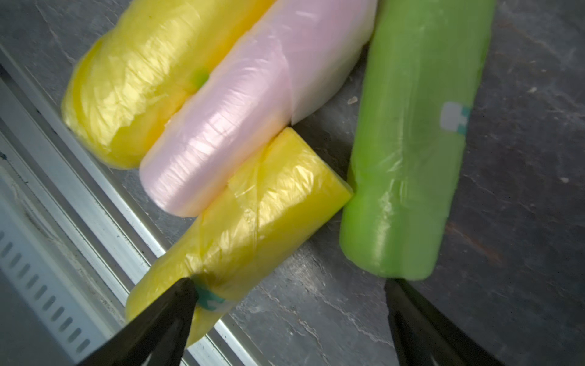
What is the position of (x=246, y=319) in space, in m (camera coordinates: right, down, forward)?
(-0.031, 0.099, 0.152)

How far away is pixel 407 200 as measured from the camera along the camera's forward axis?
8.8cm

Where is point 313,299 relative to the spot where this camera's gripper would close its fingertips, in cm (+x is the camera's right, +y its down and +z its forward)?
(1.8, 2.9, 4.9)

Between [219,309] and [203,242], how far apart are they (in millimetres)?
34

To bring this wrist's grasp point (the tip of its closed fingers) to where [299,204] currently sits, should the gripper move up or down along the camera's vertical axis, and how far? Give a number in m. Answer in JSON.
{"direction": "up", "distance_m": 0.039}

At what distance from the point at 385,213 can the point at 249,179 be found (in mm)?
64

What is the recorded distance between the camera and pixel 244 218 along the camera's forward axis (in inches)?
3.87

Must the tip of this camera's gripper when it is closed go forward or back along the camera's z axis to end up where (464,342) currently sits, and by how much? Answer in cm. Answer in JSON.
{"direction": "back", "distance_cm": 3.6}

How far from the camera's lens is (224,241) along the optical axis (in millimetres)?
100

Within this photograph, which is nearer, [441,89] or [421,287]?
[441,89]

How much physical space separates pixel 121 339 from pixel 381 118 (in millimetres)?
120

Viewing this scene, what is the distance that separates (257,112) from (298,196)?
0.136 ft

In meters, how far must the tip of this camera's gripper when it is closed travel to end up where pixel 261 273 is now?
0.019

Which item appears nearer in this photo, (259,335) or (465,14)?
(465,14)

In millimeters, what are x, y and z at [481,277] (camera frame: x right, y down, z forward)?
(124, 60, 131)

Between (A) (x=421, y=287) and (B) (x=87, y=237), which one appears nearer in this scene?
(A) (x=421, y=287)

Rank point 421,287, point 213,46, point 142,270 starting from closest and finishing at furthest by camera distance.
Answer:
point 213,46 → point 421,287 → point 142,270

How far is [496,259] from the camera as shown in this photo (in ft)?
0.423

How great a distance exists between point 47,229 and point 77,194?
0.040 metres

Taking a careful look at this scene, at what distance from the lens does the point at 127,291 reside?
0.164 m

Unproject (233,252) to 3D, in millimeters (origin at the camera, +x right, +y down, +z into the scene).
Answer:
(-27, 34, 100)

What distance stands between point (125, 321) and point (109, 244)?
60mm

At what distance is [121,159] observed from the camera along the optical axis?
113mm

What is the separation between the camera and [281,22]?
9.1cm

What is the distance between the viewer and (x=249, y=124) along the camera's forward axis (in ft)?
0.321

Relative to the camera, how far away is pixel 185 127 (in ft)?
0.335

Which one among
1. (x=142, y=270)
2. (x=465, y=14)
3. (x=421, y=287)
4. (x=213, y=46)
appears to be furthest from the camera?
(x=142, y=270)
